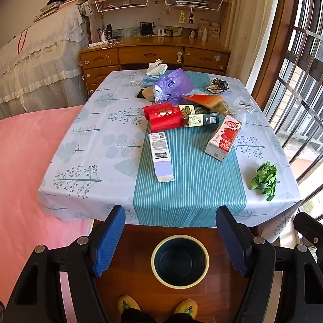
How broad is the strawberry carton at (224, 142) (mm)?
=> 49 millimeters
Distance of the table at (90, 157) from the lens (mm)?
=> 351 millimeters
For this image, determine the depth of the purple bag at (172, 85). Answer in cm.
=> 46.9 centimeters
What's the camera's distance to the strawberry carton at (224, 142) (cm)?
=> 34.2 centimeters
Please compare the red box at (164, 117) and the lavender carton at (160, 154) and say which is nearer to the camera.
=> the lavender carton
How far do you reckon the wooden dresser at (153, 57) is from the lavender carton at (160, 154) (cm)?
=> 105.1 centimeters
